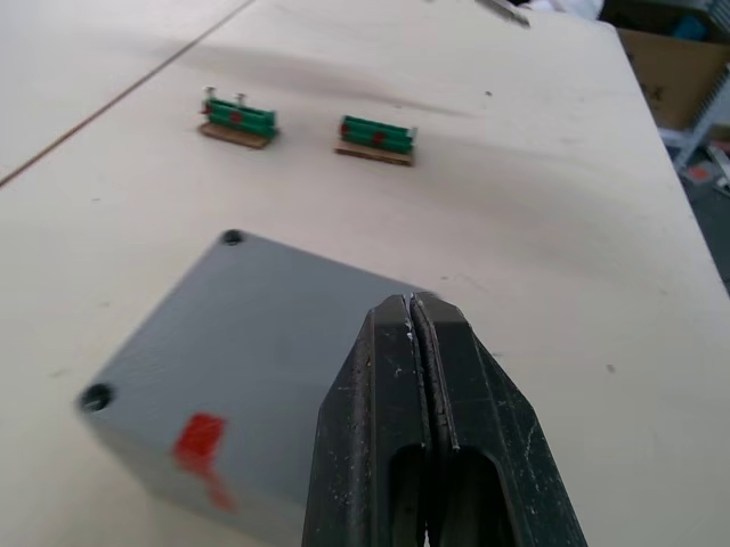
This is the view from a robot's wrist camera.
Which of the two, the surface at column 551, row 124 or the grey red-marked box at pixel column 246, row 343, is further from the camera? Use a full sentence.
Seen from the camera, of the surface at column 551, row 124 and the grey red-marked box at pixel column 246, row 343 the further one is the surface at column 551, row 124.
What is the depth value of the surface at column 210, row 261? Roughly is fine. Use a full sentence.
Along the camera's viewing axis, the surface at column 210, row 261 is 14 centimetres out.
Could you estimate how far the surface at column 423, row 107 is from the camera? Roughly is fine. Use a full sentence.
The distance between the camera and the surface at column 423, row 107 comes out to 34 centimetres.
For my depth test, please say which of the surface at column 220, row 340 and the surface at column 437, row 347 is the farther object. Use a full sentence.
Of the two, the surface at column 220, row 340 and the surface at column 437, row 347, the farther is the surface at column 220, row 340.
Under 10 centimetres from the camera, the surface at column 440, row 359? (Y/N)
Y
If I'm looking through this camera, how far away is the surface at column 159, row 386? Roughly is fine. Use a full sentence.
Measured from the camera, the surface at column 159, row 386 is 11 centimetres away.
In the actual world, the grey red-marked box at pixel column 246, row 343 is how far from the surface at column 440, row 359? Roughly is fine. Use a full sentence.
The distance of the grey red-marked box at pixel column 246, row 343 from the surface at column 440, row 359 is about 7 centimetres.
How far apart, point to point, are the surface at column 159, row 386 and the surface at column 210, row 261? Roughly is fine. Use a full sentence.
The real-world distance between the surface at column 159, row 386 and the surface at column 210, row 261 is approximately 4 centimetres.
